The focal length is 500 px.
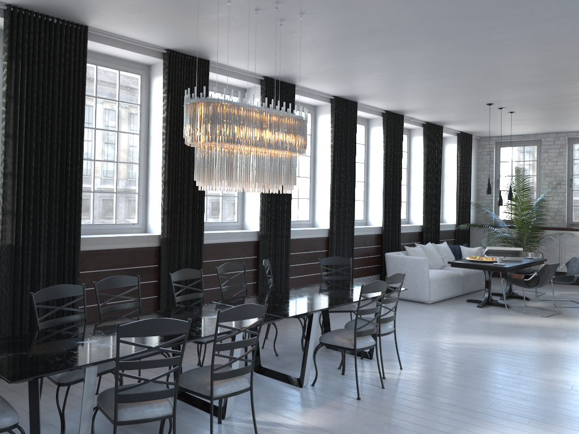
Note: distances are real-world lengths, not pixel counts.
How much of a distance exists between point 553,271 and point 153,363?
6805 millimetres

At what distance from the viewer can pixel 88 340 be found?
3187 mm

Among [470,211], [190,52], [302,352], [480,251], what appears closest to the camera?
[302,352]

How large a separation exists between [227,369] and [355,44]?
11.8 feet

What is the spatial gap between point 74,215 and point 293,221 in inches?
143

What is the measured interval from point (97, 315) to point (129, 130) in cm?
209

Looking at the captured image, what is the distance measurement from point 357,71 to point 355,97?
1.56 meters

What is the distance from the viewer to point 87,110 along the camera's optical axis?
5.42m

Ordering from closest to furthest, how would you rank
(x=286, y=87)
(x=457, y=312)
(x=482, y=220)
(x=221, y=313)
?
(x=221, y=313) → (x=286, y=87) → (x=457, y=312) → (x=482, y=220)

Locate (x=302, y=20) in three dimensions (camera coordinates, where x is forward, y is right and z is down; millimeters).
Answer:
(4686, 119, -1650)

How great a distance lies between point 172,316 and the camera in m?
3.89

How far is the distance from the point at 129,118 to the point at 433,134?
667cm

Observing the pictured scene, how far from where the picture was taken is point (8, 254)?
446cm

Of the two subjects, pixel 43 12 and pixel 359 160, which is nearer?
pixel 43 12

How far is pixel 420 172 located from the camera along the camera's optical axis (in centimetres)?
1029

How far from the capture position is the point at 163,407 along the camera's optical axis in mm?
2837

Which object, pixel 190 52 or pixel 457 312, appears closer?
pixel 190 52

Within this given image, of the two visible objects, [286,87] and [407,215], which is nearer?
[286,87]

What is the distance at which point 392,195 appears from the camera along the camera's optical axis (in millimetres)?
9192

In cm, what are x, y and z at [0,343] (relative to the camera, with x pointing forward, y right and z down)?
(307, -177, 90)

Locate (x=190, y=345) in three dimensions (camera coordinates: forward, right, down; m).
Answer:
(5.55, -1.09, 1.65)

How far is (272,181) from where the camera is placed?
14.0ft

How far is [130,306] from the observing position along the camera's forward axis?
14.0 feet
